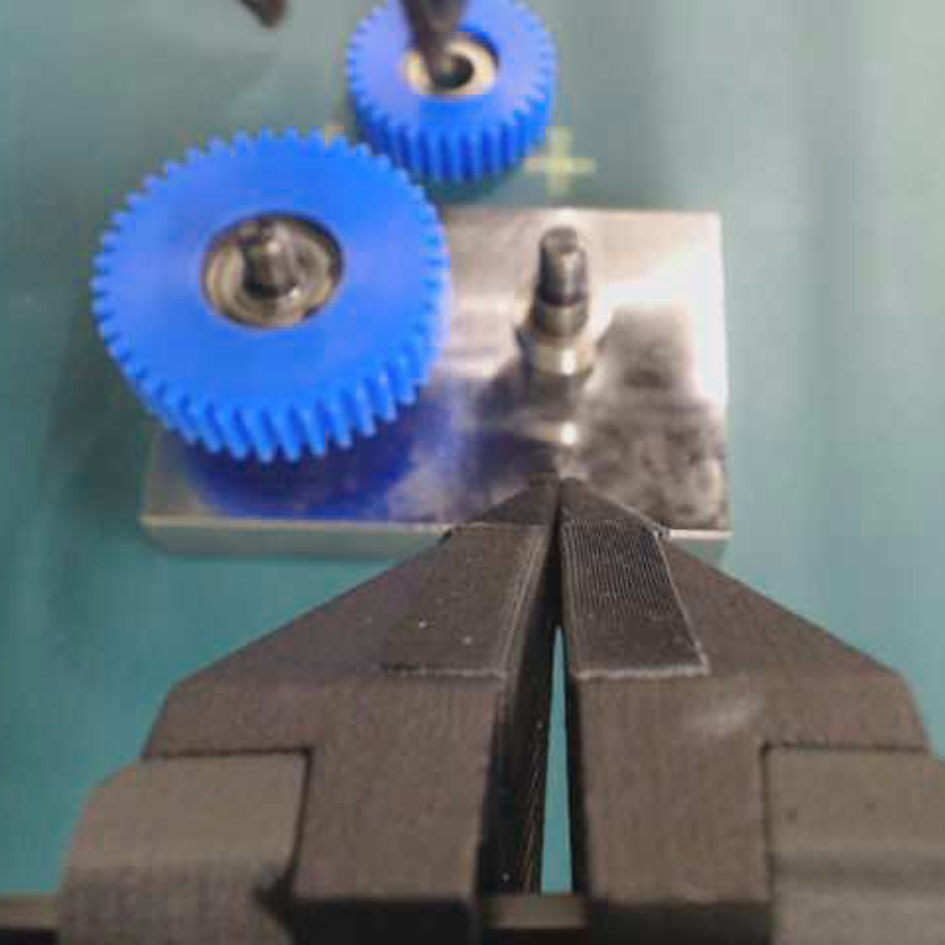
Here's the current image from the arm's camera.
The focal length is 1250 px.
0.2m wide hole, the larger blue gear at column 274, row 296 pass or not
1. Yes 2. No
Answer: 1
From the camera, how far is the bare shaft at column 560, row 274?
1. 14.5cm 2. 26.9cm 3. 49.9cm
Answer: 2
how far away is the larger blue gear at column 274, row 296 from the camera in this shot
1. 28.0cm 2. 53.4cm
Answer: 1
